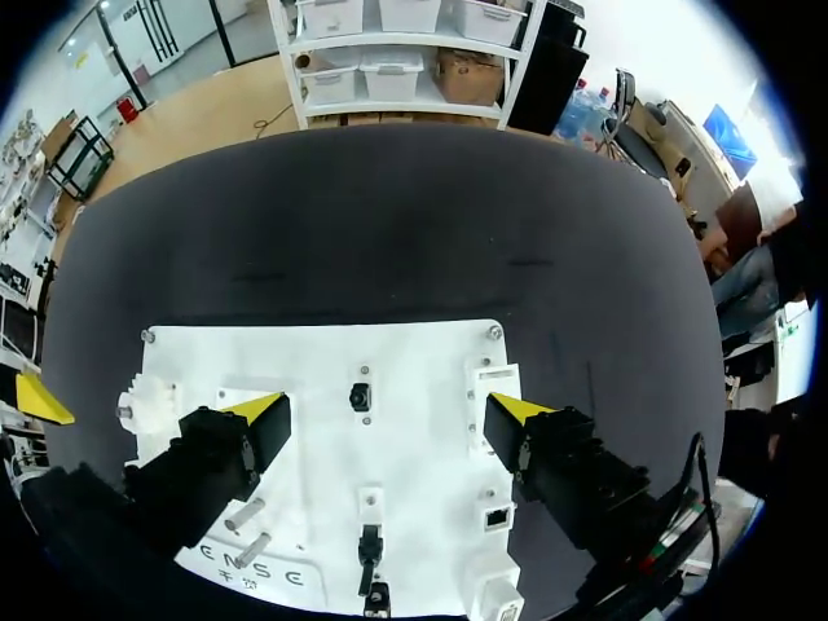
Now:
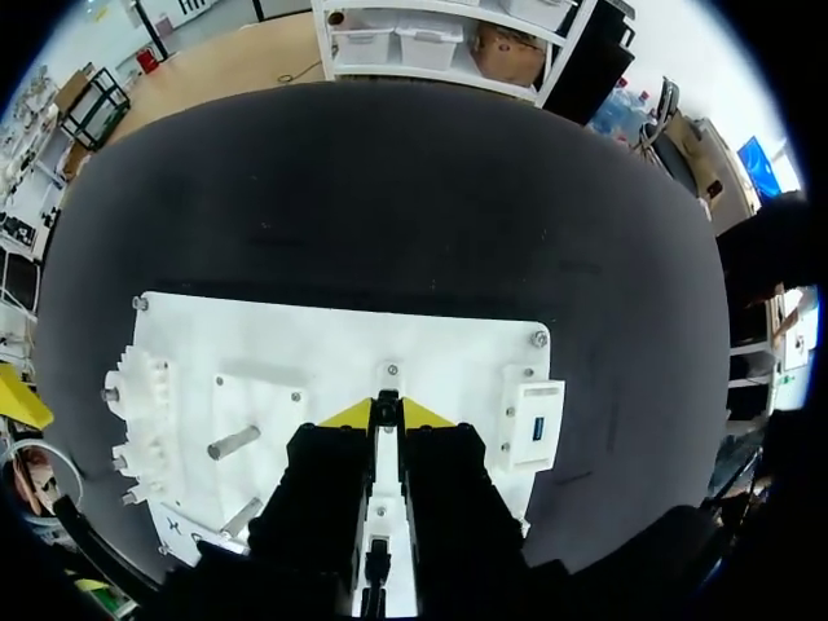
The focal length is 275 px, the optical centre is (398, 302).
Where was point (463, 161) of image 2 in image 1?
[414, 189]
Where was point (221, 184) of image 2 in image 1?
[211, 229]
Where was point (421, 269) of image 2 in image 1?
[382, 285]
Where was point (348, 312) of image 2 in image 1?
[324, 327]
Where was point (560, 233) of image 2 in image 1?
[508, 238]
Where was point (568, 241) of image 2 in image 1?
[516, 243]
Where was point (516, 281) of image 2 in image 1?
[468, 285]
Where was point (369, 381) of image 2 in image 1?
[346, 381]
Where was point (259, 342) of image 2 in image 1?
[253, 359]
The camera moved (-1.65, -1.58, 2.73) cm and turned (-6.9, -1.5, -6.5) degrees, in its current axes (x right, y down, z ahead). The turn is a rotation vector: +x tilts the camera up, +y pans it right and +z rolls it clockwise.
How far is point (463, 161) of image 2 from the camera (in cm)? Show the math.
Match in image 1: (414, 189)
Lens distortion: too large to triangulate
Estimated depth ≈ 17.6 cm
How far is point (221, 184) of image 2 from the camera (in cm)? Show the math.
Match in image 1: (211, 229)
Lens distortion: too large to triangulate
Estimated depth ≈ 16.6 cm
